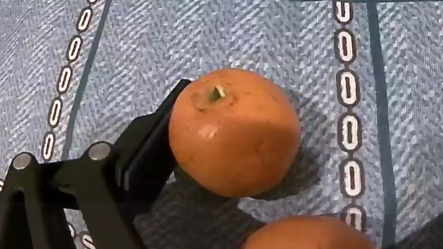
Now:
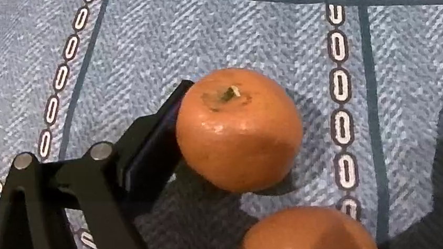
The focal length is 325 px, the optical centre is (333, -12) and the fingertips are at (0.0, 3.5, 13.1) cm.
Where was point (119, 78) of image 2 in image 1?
[122, 80]
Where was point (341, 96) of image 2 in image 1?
[349, 99]
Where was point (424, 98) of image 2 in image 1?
[436, 101]
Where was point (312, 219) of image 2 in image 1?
[310, 232]
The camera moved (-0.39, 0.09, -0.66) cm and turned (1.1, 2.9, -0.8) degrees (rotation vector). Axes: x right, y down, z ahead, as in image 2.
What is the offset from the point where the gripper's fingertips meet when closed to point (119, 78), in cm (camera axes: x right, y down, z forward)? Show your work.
In image 1: (122, 80)
Lens distortion: significant, but it mostly cancels in the depth
Corrected for the turn = (122, 80) rotated by (-1.1, -2.9, 0.8) degrees = (95, 87)
Shift in x = 95 - 119 = -24 px
Pixels from centre = 95 - 333 = -238 px
Depth = (focal length * move right - pixels from centre * move ahead) / shift = (325 * (-0.39) - (-238) * (-0.66)) / (-24) = (-126.75 - 157.08) / (-24) = -283.83 / (-24) = 11.8 cm
Right of the camera ≈ -9.5 cm
Down from the camera ≈ 4.0 cm
From the fingertips = (right, down, depth) - fingertips = (-9.5, 4.0, 11.8) - (0.0, 3.5, 13.1) = (-9.5, 0.5, -1.3) cm
Between the fingers? no
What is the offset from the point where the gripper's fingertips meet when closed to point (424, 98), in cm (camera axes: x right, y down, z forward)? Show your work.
In image 1: (436, 101)
Lens distortion: significant, but it mostly cancels in the depth
Corrected for the turn = (436, 101) rotated by (-1.1, -2.9, 0.8) degrees = (417, 108)
Shift in y = 108 - 98 = 10 px
Pixels from centre = 108 - (-12) = 120 px
Depth = (focal length * move down - pixels from centre * move ahead) / shift = (325 * 0.09 - 120 * (-0.66)) / 10 = (29.25 - (-79.2)) / 10 = 108.45 / 10 = 10.8 cm
Right of the camera ≈ 3.2 cm
Down from the camera ≈ 3.9 cm
From the fingertips = (right, down, depth) - fingertips = (3.2, 3.9, 10.8) - (0.0, 3.5, 13.1) = (3.2, 0.4, -2.3) cm
Between the fingers? maybe
